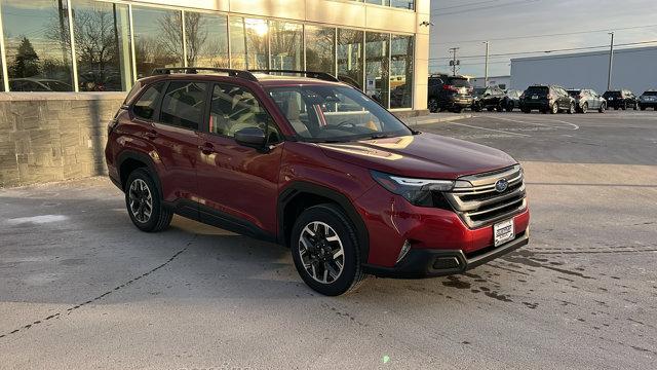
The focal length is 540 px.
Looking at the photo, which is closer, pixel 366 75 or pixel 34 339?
pixel 34 339

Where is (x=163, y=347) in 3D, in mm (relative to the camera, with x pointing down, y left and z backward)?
(1049, 1062, -3457)

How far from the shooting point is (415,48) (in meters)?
21.6

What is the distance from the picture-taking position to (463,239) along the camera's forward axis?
3789 millimetres

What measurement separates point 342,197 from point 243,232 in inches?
51.4

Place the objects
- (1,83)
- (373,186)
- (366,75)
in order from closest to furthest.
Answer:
1. (373,186)
2. (1,83)
3. (366,75)

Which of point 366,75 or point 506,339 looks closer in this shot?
point 506,339

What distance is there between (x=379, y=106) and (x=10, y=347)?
392 centimetres

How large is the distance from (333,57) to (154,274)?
48.9 feet

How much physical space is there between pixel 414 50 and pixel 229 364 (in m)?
19.9

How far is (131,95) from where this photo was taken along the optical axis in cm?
636

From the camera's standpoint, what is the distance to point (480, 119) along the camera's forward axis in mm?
23344

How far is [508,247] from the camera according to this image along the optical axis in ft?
13.8

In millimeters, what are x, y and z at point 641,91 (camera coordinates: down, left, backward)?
(-10432, -35102, -60219)

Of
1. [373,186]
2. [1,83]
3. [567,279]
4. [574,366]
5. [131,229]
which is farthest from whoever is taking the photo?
[1,83]

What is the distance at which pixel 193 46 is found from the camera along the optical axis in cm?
1425

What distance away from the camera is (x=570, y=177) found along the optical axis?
383 inches

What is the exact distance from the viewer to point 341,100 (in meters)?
5.34

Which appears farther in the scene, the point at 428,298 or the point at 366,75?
the point at 366,75

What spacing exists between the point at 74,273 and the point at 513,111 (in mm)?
31732

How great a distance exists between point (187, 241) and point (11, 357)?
2.57m

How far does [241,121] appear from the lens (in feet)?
16.0

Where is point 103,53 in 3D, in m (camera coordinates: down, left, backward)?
(-3.06, 5.26, -12.52)
